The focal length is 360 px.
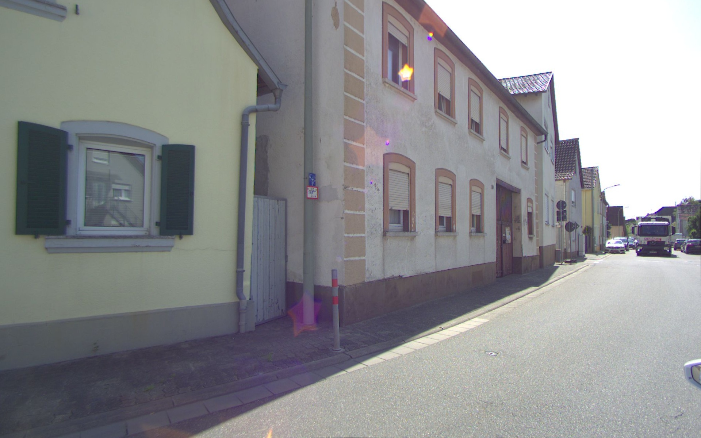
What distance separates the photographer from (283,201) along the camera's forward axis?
20.6ft

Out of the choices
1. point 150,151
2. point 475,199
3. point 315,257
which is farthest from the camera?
point 475,199

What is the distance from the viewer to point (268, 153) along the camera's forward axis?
21.7ft

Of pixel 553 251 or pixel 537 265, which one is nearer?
pixel 537 265

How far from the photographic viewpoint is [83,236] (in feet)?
14.1

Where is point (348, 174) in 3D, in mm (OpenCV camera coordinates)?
(-84, -736, 5866)

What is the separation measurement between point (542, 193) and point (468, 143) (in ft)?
33.0

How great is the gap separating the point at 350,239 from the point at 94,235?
3.47 meters

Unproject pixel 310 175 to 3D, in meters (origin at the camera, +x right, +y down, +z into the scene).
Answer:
(-0.69, -0.73, 5.88)

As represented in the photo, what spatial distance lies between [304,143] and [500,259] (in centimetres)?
979

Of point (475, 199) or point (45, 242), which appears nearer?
point (45, 242)

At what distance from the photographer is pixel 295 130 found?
6219 mm

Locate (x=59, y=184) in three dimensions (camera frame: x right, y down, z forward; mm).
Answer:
(-3383, -406, 4145)

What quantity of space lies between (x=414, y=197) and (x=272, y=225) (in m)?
3.06

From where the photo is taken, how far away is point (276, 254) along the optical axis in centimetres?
619

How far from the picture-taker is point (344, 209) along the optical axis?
5.82 m

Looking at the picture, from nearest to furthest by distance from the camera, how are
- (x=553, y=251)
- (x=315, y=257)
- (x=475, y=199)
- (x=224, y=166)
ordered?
1. (x=224, y=166)
2. (x=315, y=257)
3. (x=475, y=199)
4. (x=553, y=251)

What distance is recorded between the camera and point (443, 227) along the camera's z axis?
8.58m

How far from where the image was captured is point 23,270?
3958 millimetres

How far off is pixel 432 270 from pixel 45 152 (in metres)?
6.99

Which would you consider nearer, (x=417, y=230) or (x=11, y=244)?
(x=11, y=244)

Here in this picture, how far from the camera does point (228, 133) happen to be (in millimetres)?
5335

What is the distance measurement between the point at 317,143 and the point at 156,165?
2413 millimetres
